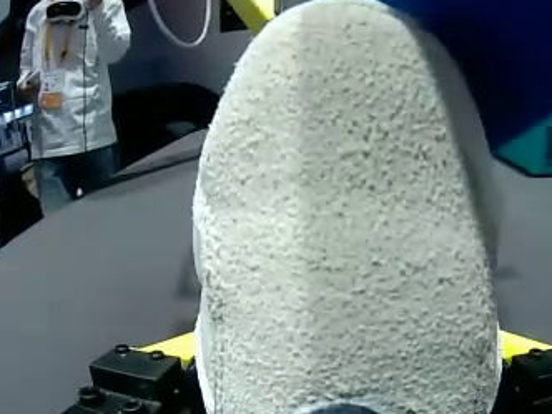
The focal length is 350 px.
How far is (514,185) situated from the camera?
0.31m

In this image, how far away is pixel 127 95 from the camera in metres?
2.52

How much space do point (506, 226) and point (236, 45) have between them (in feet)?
8.30

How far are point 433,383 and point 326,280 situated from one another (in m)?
0.03

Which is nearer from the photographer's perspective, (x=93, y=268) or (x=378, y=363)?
(x=378, y=363)

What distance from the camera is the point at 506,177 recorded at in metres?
0.34

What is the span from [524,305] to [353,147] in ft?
0.54

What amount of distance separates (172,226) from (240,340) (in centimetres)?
28.3

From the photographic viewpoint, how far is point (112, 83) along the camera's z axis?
98.49 inches

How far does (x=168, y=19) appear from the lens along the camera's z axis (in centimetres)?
239.0

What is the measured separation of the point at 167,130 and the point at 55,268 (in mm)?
2502

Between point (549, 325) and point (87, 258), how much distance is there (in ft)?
1.10

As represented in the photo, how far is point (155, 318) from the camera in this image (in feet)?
0.63

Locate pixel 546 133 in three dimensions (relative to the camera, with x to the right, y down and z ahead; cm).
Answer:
(30.0, -8.5, 30.7)

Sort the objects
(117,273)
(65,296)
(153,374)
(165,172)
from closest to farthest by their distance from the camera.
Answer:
(153,374) → (65,296) → (117,273) → (165,172)

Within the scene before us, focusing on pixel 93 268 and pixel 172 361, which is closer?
pixel 172 361

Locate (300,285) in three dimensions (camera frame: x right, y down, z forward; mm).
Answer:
(3, 12, 53)

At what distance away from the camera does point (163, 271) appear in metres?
0.24

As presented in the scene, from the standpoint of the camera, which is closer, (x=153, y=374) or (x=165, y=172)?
(x=153, y=374)

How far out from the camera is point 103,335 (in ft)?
0.59

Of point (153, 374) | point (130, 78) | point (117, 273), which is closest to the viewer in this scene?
point (153, 374)

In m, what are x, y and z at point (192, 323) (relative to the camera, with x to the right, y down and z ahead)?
(-0.049, 0.064, 0.186)

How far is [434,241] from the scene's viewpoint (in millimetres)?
50
